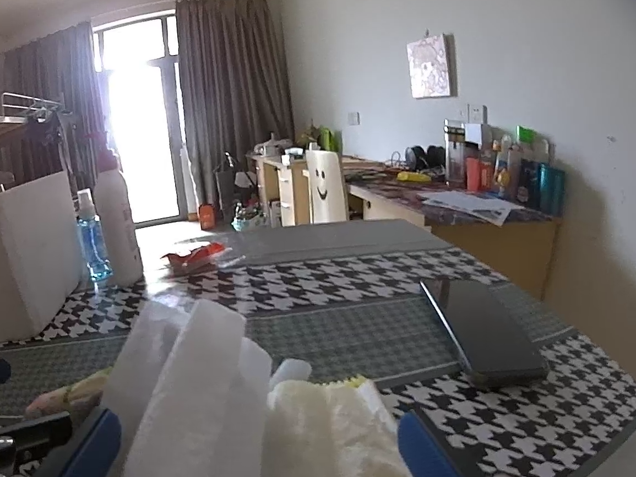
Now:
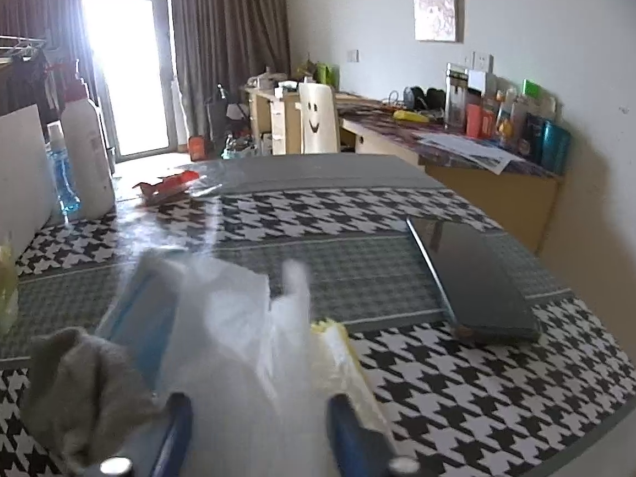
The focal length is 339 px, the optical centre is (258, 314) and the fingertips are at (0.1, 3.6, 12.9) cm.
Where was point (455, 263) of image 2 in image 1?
[467, 317]
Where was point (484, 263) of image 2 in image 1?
[493, 314]
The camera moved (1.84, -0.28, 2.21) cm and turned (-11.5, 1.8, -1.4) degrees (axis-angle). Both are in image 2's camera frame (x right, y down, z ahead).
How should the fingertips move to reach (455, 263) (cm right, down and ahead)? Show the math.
Match in image 1: (467, 317)
Lens distortion: too large to triangulate
Estimated depth ≈ 23.1 cm
Right of the camera ≈ 15.5 cm
Down from the camera ≈ -4.0 cm
From the fingertips = (right, down, depth) - fingertips = (15.5, -4.0, 23.1) - (0.1, 3.6, 12.9) = (15.4, -7.6, 10.2) cm
Between the fingers? no
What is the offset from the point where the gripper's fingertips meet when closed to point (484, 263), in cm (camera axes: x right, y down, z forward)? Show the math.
Match in image 1: (493, 314)
Lens distortion: too large to triangulate
Estimated depth ≈ 23.1 cm
Right of the camera ≈ 18.6 cm
Down from the camera ≈ -4.3 cm
From the fingertips = (right, down, depth) - fingertips = (18.6, -4.3, 23.1) - (0.1, 3.6, 12.9) = (18.5, -7.9, 10.2) cm
Between the fingers? no
